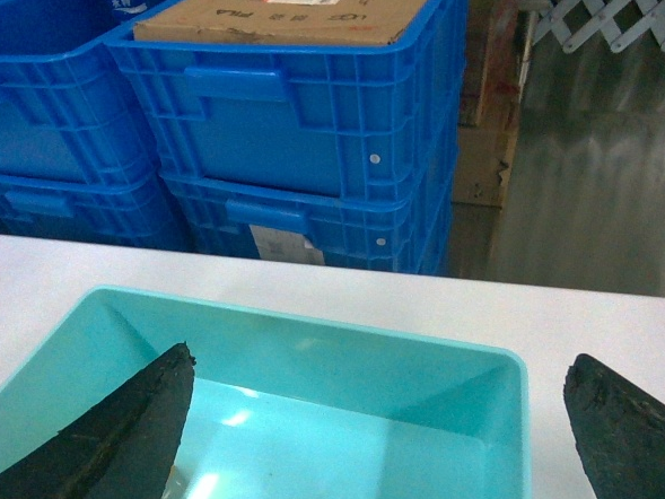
**Next: the surface at (513, 470) or the surface at (623, 386), which is closer to the camera?**
surface at (623, 386)

**Find the depth of the surface at (225, 475). (Unit: millimetres)**
328

**The surface at (355, 59) to the surface at (314, 98), how far? (Unit: millimetres)**
58

**Compute the norm of the vector from the surface at (623, 386) to the surface at (513, 470). (Unit: millimetres)**
177

**closest to cam between the surface at (355, 59) and the surface at (18, 479)?**
surface at (18, 479)

